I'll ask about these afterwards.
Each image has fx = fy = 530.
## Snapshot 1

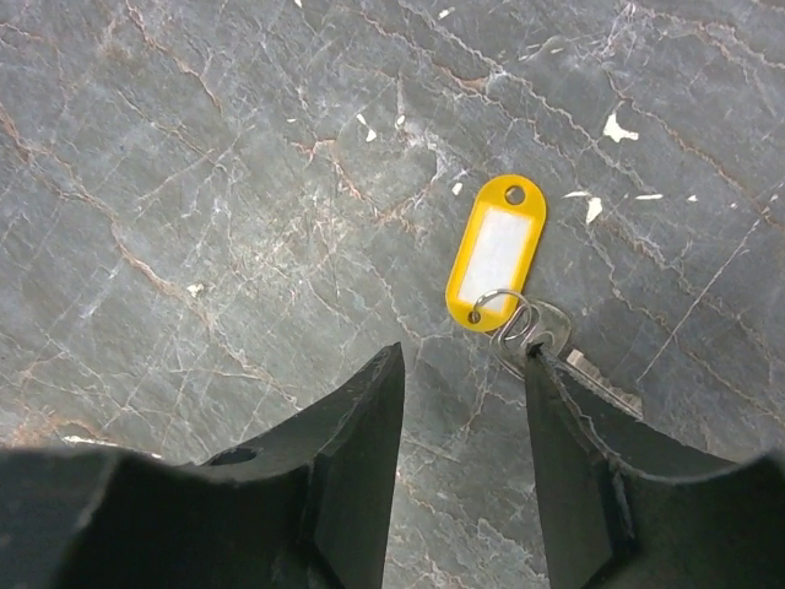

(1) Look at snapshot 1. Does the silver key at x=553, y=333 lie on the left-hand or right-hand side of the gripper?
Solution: Right.
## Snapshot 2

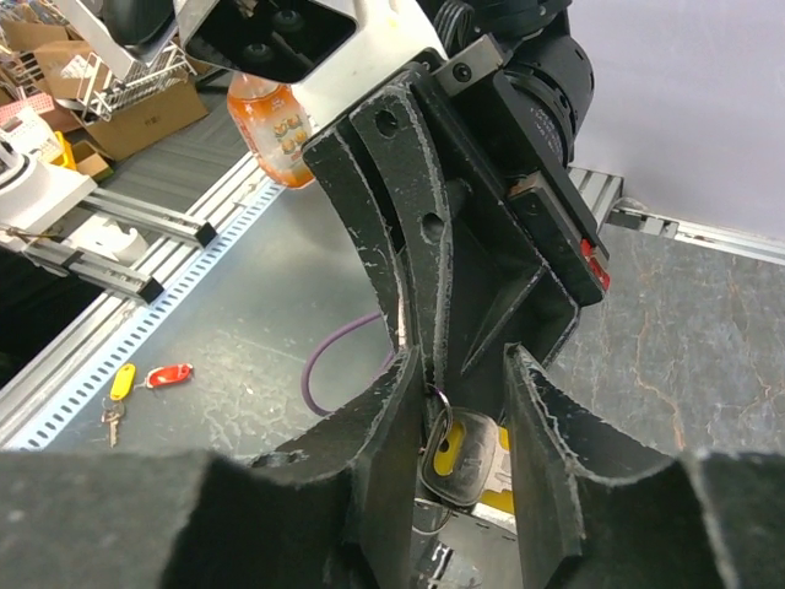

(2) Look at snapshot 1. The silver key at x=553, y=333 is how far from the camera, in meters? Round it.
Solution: ~0.16 m.
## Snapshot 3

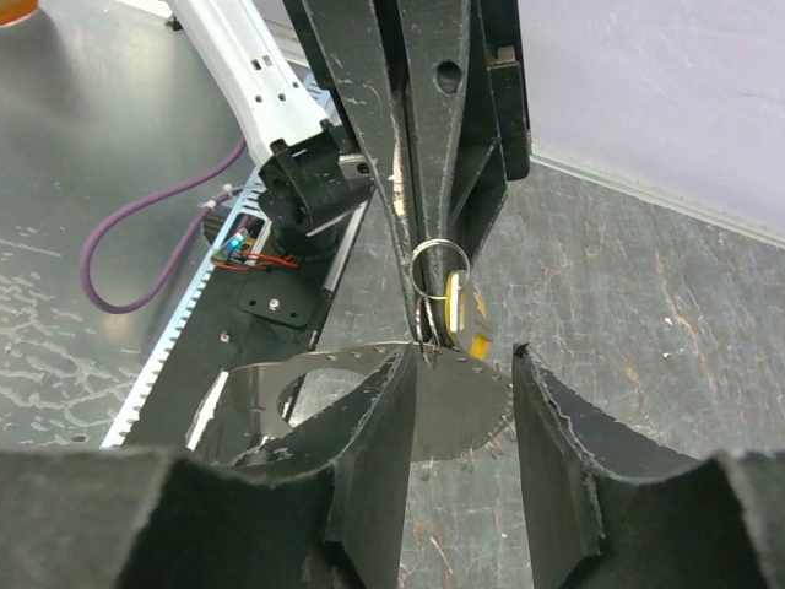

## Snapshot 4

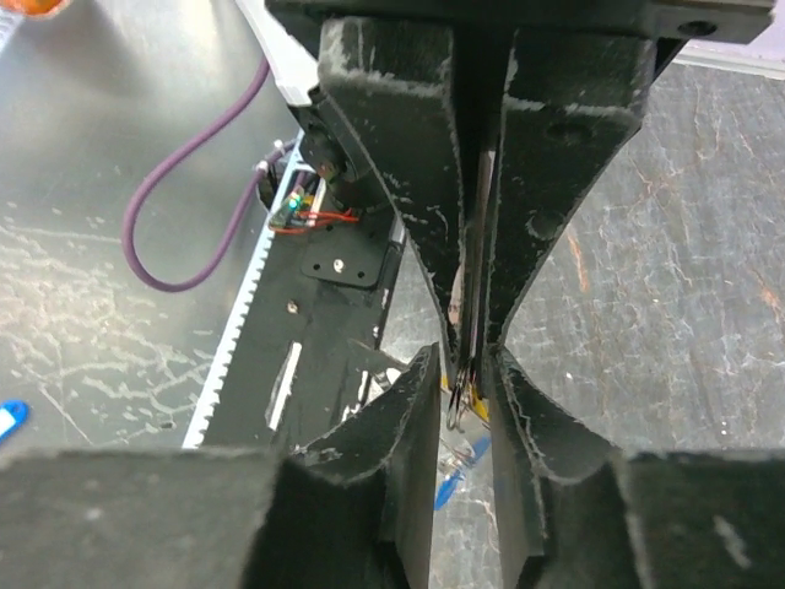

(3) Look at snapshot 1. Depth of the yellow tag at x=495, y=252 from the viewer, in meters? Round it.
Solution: ~0.16 m.
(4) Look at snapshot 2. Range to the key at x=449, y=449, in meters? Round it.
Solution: ~0.15 m.
